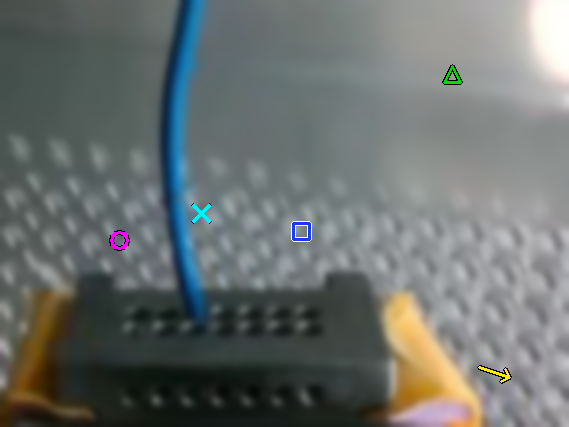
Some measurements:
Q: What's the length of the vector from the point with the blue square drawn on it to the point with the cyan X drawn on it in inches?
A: 2.0 inches.
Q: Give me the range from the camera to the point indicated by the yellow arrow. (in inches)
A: 19.3 inches.
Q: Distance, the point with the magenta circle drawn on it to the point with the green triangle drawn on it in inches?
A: 7.2 inches.
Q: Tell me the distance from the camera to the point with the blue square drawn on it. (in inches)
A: 18.2 inches.
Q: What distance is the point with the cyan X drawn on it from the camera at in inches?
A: 17.9 inches.
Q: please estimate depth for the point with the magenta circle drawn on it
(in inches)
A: 18.0 inches.
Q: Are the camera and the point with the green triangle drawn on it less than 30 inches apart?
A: Yes.
